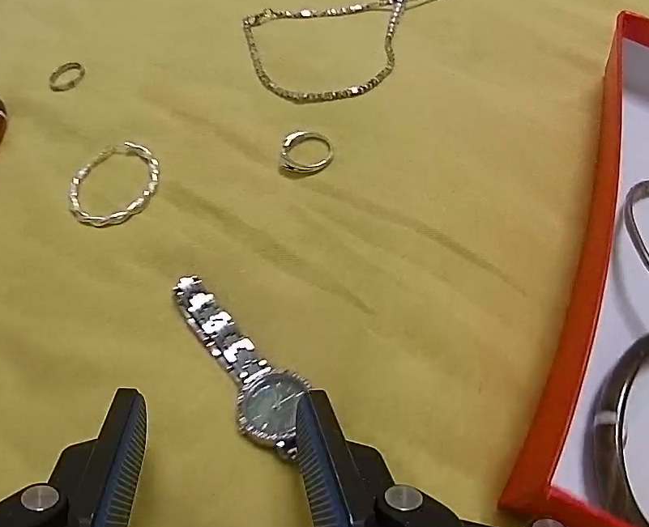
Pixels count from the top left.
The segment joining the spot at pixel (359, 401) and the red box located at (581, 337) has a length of 6.4 cm.
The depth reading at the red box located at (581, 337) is 11.7 cm.
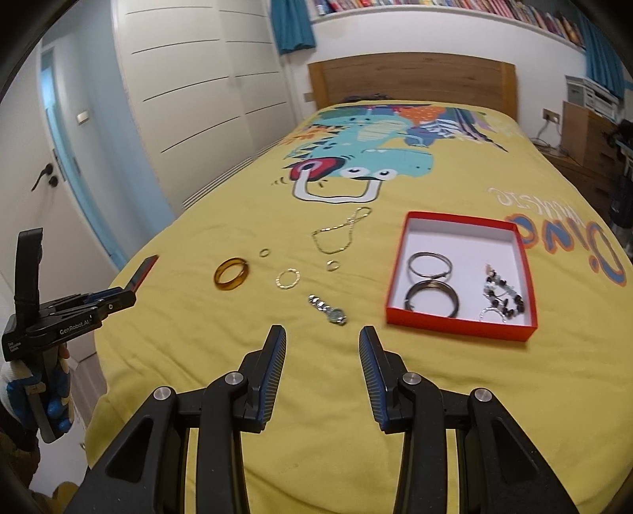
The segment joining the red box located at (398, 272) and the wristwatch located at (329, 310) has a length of 11.3 cm.
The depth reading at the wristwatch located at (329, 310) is 34.1 cm.
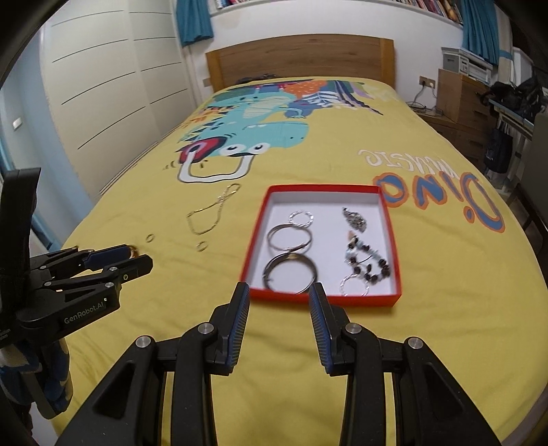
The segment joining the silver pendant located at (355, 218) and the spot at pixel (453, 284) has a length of 20.2 cm.
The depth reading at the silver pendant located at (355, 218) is 34.0 cm.
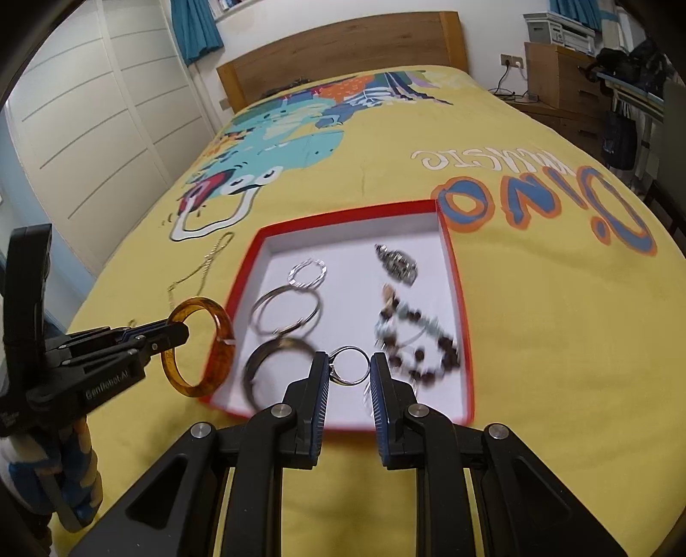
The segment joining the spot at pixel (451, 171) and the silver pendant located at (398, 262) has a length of 20.5 cm.
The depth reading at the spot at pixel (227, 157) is 74.2 cm.
